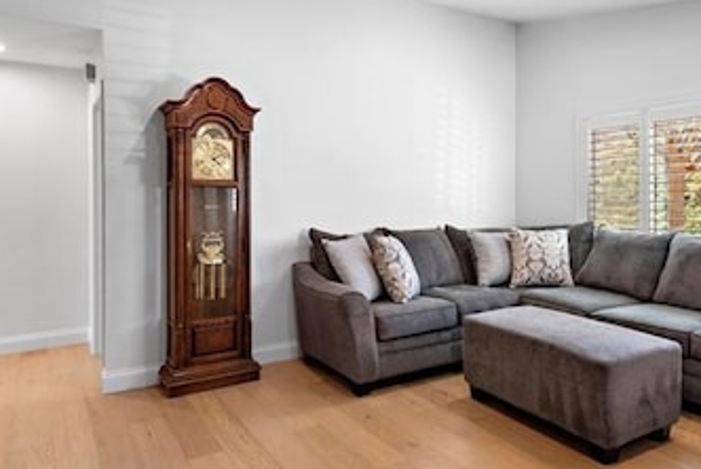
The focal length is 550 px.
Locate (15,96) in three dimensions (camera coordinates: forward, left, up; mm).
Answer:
(4204, 2407, 1022)

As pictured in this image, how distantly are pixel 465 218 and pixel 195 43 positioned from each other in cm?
265

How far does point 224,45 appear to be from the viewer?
371cm

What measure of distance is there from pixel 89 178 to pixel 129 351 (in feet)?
5.28

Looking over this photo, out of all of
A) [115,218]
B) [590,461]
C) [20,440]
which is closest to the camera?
[590,461]

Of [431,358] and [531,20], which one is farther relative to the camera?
[531,20]

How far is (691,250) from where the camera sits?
11.4ft

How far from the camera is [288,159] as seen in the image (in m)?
3.98

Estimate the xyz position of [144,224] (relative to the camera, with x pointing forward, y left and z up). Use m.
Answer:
(3.56, 1.26, 0.07)

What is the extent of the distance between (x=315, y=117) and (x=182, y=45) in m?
1.01

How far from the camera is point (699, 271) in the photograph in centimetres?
335

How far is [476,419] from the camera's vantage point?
2.97m

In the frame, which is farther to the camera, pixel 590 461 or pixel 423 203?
pixel 423 203

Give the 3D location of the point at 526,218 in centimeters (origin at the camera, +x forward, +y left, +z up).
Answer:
(511, -170, 16)

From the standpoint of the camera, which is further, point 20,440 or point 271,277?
point 271,277

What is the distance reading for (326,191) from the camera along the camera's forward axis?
414 cm

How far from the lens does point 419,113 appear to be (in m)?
4.57

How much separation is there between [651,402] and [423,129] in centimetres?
279

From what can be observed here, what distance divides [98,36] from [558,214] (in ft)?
12.5

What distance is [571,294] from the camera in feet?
12.6

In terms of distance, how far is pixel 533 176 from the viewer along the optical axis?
5040 mm

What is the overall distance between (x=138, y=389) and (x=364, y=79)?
2.67 m

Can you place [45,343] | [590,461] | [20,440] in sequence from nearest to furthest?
[590,461], [20,440], [45,343]
